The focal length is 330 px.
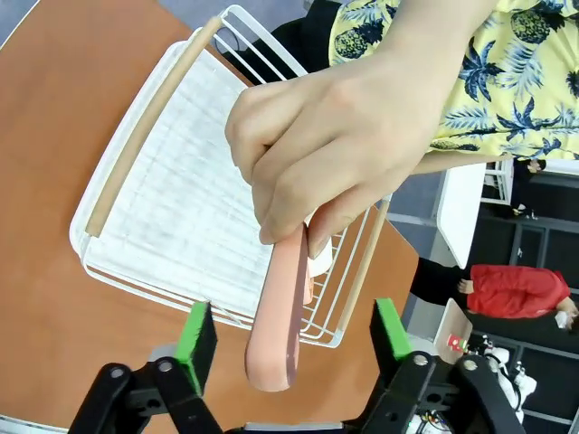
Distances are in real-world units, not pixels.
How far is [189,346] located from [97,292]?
1.086ft

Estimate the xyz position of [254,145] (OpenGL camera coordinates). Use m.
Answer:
(-0.019, 0.043, -0.178)

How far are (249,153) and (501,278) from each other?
2235mm

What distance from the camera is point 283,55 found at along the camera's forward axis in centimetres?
36.4

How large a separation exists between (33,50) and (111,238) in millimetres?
256

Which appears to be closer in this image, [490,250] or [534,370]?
[534,370]

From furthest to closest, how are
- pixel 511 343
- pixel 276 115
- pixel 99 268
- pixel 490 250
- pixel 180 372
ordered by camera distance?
pixel 490 250
pixel 511 343
pixel 99 268
pixel 276 115
pixel 180 372

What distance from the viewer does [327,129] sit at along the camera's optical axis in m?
0.165

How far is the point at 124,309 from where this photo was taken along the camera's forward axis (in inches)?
15.29

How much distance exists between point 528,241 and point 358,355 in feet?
15.578

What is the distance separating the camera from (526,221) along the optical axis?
13.844 feet

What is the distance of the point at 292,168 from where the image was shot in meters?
0.166

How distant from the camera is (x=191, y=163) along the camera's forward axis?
1.435ft

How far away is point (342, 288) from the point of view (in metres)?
0.743

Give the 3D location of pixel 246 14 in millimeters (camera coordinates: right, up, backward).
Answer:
(-48, 230, -312)

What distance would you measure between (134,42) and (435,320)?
12.599 feet

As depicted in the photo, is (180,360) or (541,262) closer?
(180,360)

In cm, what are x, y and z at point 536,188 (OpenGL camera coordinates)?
(401.3, 54.2, -423.8)

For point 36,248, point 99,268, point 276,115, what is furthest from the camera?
point 99,268

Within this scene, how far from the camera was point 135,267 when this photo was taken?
0.396m

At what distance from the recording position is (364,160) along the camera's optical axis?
16.3 cm

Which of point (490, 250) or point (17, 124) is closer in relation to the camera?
point (17, 124)

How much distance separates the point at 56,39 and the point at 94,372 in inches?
16.88
